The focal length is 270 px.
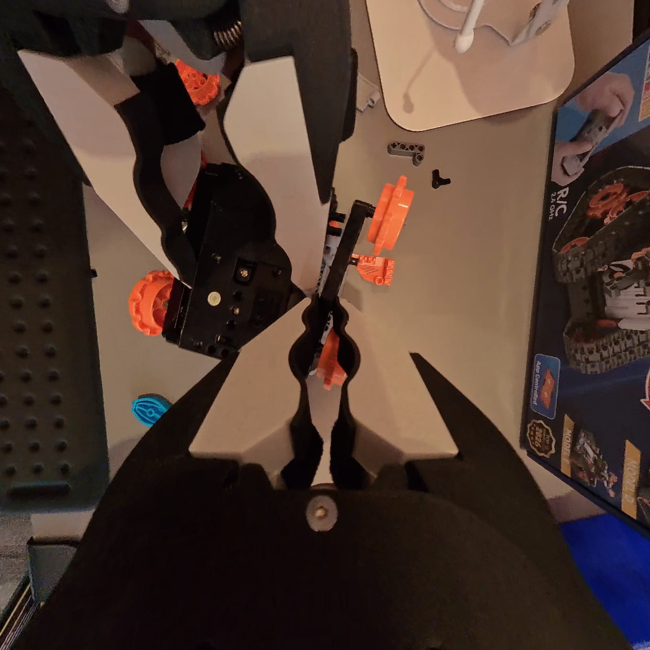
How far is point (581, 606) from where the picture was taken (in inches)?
1.67

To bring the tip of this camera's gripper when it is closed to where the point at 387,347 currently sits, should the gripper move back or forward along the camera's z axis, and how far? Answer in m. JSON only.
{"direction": "back", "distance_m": 0.056}

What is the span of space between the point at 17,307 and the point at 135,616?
317 mm

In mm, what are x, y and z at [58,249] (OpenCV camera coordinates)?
(-232, -66, 237)

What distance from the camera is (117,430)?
0.265 m

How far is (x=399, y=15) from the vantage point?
0.237 meters

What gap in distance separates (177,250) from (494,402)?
0.293m

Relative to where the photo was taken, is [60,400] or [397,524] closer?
[397,524]

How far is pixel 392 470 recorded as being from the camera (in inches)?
2.33

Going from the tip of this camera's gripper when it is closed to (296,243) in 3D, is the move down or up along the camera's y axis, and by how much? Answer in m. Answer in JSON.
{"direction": "up", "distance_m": 0.019}

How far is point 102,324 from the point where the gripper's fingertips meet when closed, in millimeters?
237

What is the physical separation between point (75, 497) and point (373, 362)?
1.073 feet

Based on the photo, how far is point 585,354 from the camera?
0.206m

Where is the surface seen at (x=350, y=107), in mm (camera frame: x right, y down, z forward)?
(9, -76, 95)

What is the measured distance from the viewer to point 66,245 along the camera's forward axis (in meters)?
0.240

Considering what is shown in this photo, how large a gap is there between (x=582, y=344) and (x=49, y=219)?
0.446 m

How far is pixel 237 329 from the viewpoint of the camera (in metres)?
0.149

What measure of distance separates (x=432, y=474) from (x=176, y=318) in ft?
0.497

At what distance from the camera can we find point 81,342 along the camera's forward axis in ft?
0.812

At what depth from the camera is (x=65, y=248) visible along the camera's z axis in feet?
0.785

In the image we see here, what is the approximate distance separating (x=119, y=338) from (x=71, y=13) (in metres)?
0.253

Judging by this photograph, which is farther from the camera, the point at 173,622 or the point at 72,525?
the point at 72,525

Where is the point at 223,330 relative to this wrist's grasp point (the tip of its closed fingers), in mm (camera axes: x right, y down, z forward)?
(-56, 18, -3)

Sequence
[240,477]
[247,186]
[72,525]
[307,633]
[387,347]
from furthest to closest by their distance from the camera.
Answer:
1. [72,525]
2. [247,186]
3. [387,347]
4. [240,477]
5. [307,633]

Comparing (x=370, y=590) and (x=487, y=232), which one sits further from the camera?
(x=487, y=232)

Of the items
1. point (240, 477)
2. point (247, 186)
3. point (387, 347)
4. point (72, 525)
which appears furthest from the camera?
point (72, 525)

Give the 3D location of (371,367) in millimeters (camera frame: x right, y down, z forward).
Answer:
(15, 14, 88)
